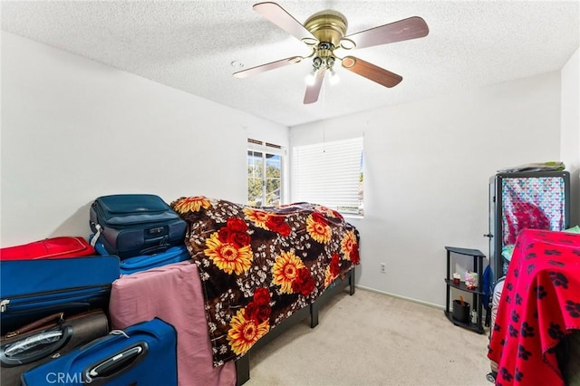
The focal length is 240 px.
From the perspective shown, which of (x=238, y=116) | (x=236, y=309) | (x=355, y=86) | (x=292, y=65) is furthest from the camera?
(x=238, y=116)

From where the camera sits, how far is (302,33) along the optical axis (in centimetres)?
129

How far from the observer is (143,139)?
2.14 m

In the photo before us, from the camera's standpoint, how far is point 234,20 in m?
1.44

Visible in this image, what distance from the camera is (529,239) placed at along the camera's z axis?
3.55ft

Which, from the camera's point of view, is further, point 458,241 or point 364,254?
point 364,254

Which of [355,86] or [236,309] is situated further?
[355,86]

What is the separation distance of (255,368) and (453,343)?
168 cm

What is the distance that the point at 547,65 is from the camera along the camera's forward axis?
1970 mm

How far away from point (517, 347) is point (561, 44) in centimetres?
216

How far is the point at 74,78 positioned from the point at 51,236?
1173 mm

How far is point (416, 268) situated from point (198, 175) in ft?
9.02

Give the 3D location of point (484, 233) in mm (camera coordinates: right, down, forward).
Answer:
(1994, 414, 2412)

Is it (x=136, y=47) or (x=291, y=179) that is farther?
(x=291, y=179)

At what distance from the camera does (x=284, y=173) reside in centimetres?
391

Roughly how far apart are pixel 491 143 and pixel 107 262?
329 cm

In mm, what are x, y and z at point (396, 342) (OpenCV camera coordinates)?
(926, 1304, 2045)

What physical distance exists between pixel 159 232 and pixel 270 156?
2333 millimetres

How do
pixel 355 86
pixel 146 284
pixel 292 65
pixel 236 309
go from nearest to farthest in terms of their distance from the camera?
pixel 146 284 < pixel 236 309 < pixel 292 65 < pixel 355 86

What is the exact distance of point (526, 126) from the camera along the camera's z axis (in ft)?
7.24

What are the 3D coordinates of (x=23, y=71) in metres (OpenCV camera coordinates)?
(-1.77, -0.81, 1.56)

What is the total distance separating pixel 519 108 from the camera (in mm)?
2229

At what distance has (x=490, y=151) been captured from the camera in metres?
2.37
